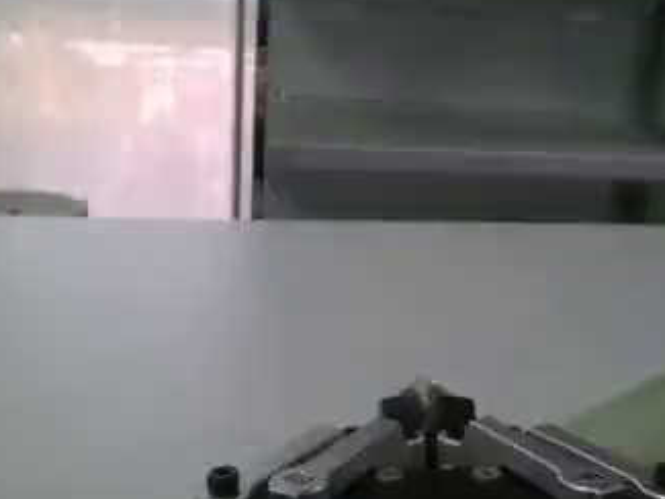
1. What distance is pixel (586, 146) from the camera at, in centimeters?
124.2
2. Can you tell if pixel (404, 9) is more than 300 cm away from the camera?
No.
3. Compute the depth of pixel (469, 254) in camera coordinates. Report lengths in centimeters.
52.1
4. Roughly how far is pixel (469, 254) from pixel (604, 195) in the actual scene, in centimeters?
121.7
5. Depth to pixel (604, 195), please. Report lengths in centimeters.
159.6
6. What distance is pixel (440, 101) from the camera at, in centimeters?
148.1
